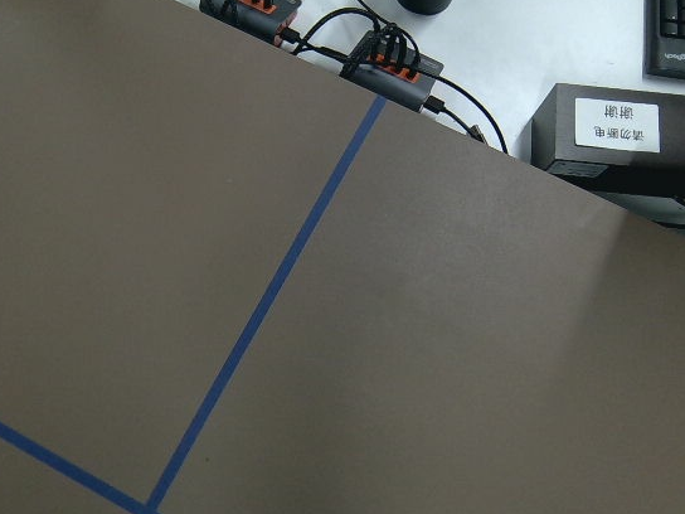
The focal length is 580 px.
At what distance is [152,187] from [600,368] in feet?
1.323

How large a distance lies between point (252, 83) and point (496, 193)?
0.238m

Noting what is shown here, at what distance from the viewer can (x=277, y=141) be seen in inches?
20.24

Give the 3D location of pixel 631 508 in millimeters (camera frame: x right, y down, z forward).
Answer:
(224, 195, 450)

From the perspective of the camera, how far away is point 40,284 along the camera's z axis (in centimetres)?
47.8

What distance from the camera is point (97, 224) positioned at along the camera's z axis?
0.492 m

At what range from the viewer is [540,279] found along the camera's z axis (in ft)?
1.612

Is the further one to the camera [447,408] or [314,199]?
[314,199]

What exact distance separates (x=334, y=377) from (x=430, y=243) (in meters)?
0.138

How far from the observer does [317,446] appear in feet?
1.489

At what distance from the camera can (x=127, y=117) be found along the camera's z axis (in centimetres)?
51.5

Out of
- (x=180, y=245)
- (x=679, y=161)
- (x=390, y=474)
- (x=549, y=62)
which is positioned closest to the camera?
(x=390, y=474)

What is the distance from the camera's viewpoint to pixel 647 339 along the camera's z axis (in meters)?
0.482

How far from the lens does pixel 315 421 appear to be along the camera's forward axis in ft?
1.504

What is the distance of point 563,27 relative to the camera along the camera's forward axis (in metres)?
0.667

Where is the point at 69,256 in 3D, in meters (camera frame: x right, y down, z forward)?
(-0.230, -0.001, 0.484)

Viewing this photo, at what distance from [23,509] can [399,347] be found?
0.320 meters

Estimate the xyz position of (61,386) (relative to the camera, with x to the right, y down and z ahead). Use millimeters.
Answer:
(-227, 104, 459)

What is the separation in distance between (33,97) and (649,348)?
0.573 m

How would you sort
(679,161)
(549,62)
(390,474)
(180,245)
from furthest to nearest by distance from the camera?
(549,62)
(679,161)
(180,245)
(390,474)

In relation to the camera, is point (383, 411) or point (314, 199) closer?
point (383, 411)

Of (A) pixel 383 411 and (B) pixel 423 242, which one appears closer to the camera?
(A) pixel 383 411

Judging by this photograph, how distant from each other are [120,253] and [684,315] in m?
0.473
